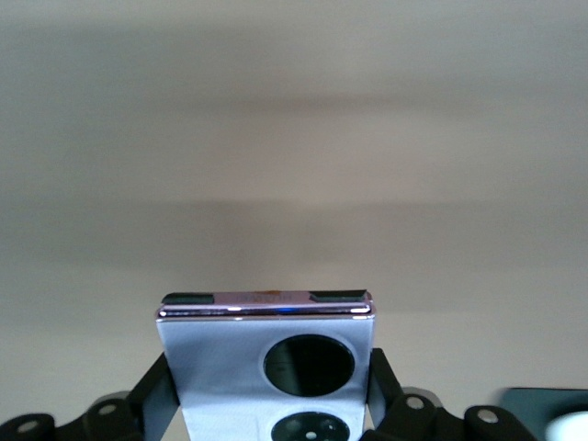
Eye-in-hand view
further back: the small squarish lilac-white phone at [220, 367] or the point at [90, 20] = the point at [90, 20]
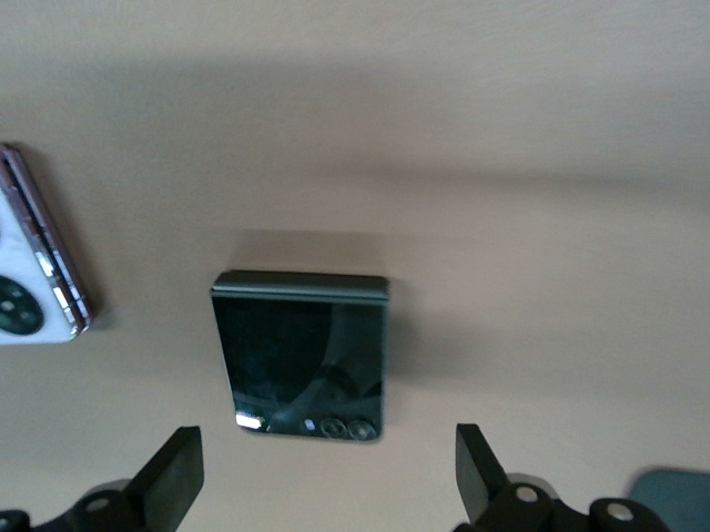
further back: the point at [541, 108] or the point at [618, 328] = the point at [618, 328]
